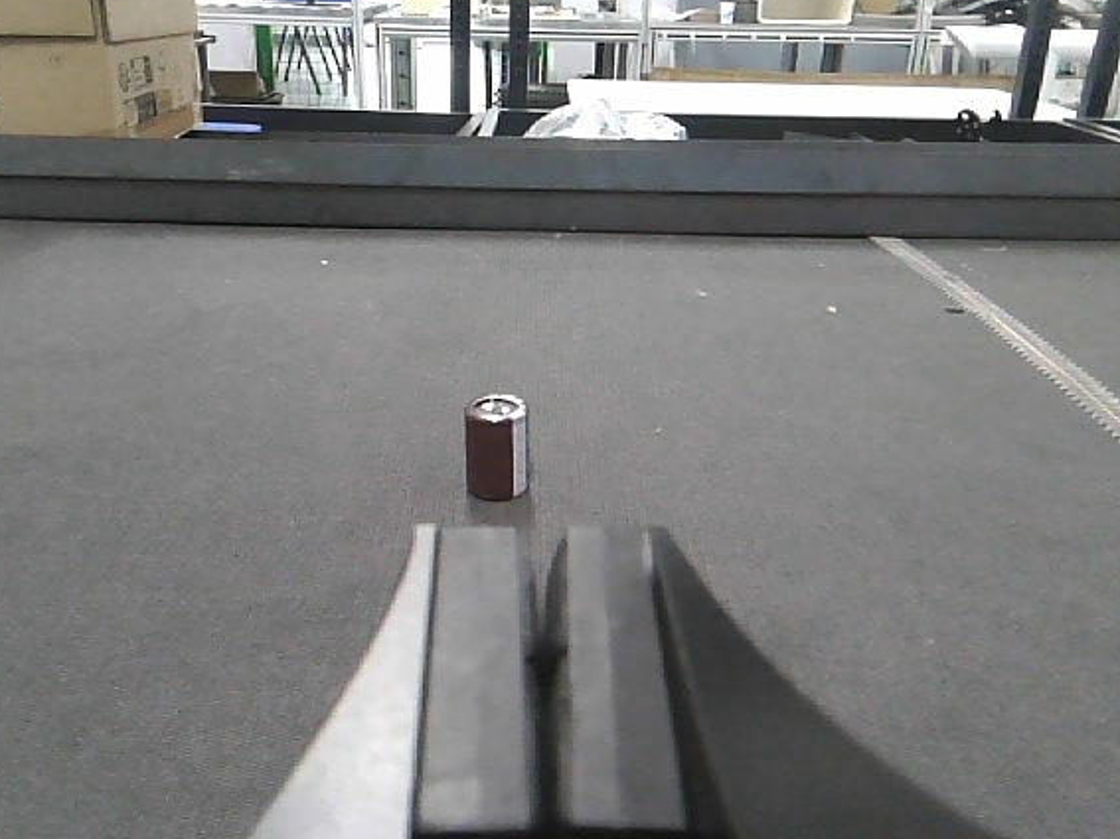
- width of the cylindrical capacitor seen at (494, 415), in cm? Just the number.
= 2.7
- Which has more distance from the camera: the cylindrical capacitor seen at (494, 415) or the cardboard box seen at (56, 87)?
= cardboard box
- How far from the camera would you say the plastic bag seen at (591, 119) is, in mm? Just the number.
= 1670
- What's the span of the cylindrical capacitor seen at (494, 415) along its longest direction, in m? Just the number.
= 0.048
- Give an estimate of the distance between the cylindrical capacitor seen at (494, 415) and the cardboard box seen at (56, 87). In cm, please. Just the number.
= 68.7
